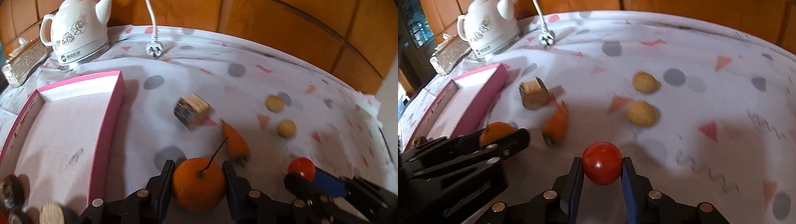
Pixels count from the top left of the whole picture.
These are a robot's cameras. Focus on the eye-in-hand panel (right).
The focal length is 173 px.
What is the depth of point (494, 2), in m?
0.30
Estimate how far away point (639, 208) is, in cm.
7.1
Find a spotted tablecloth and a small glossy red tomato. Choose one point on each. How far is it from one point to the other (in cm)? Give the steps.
Spotted tablecloth: at (703, 116), depth ≈ 16.5 cm
Small glossy red tomato: at (602, 163), depth ≈ 10.8 cm
Offset in the image plane ≈ 11.5 cm
Depth offset = 16.5 − 10.8 = 5.7 cm
Total distance = √(offset in the image plane² + depth offset²) = √(11.5² + 5.7²) = 12.8 cm
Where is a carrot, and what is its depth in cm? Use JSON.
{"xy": [557, 126], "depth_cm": 15.9}
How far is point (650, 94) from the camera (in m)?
0.20
